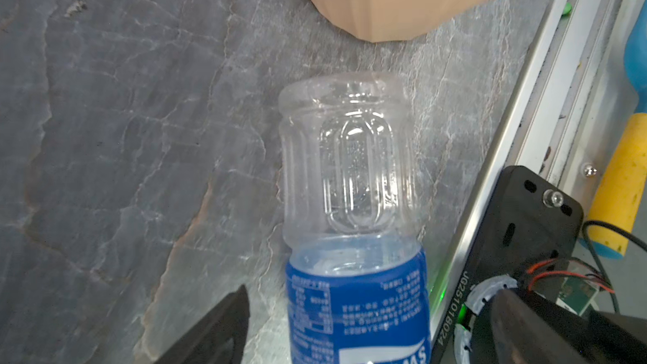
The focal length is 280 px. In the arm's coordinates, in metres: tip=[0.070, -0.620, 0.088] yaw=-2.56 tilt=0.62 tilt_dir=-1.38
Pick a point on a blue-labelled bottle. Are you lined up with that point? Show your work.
Blue-labelled bottle: pixel (354, 206)
Where the gripper would land if it went straight down: (356, 303)
Offset right in the image ≈ 0.001 m
Offset up in the image ≈ 0.032 m
Image right, in the arm's axes = (cos(yaw), sin(yaw)) = (cos(-2.56), sin(-2.56)) = (-0.836, -0.549)
Image up, in the arm's axes = (-sin(yaw), cos(yaw)) = (0.549, -0.836)
Move = offset right * image right + offset up * image up = 0.001 * (-0.836, -0.549) + 0.032 * (0.549, -0.836) = (0.017, -0.027) m
New position = tip + move = (0.070, -0.620) + (0.017, -0.027) = (0.087, -0.647) m
Distance to move = sqrt(0.017^2 + (-0.027)^2) = 0.032 m
Lined up (within 0.02 m)? 0.032 >= 0.02, so no
